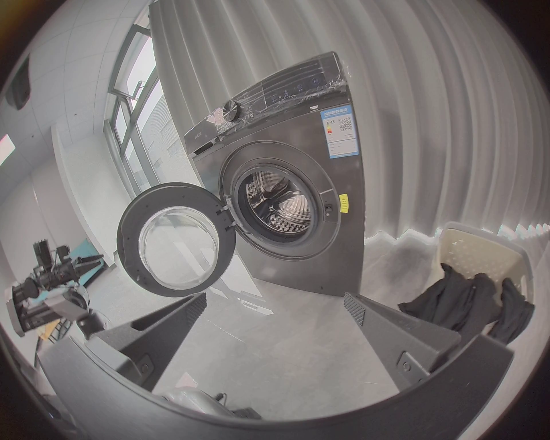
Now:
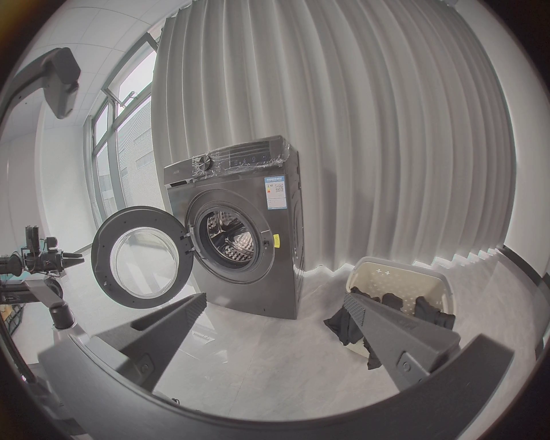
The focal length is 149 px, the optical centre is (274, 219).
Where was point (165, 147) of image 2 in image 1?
[186, 121]
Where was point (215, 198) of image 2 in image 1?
[252, 155]
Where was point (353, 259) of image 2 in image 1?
[418, 224]
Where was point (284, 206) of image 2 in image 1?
[355, 152]
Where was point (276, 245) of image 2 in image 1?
[343, 209]
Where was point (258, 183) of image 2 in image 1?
[312, 121]
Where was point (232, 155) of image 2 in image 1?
[266, 90]
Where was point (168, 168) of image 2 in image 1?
[189, 134]
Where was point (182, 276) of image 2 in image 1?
[224, 256]
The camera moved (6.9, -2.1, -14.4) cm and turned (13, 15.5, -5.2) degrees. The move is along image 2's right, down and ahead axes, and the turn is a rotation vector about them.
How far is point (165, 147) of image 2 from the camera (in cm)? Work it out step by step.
Match in image 1: (186, 121)
Lens distortion: too large to triangulate
Estimated depth ~ 105.6 cm
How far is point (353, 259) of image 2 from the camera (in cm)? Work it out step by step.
Match in image 1: (418, 224)
Lens distortion: too large to triangulate
Estimated depth ~ 100.2 cm
